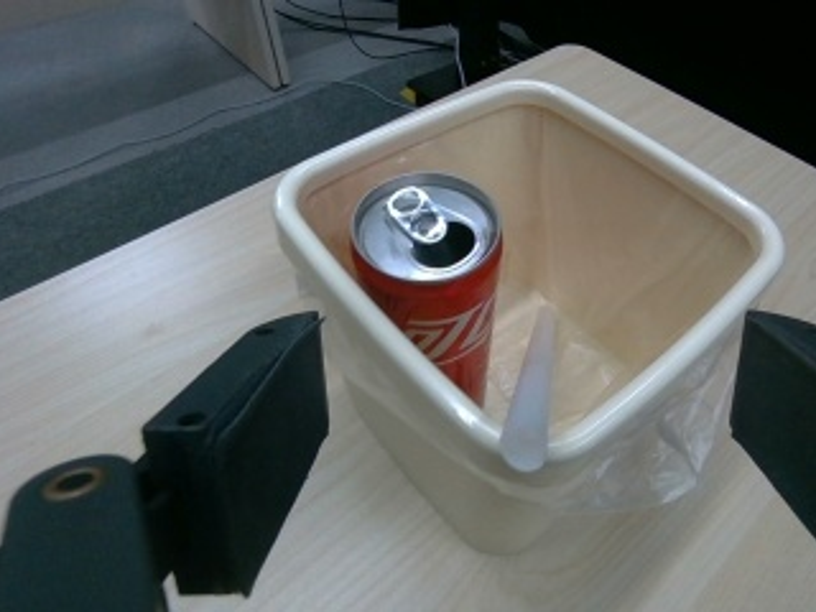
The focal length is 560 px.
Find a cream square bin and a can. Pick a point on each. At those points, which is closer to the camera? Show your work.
Cream square bin: pixel (641, 248), depth ≈ 28.1 cm
Can: pixel (427, 246), depth ≈ 19.9 cm
Compare the depths: 19.9 < 28.1
Answer: can
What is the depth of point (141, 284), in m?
0.368
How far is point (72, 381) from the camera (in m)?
0.322
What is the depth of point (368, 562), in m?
0.272
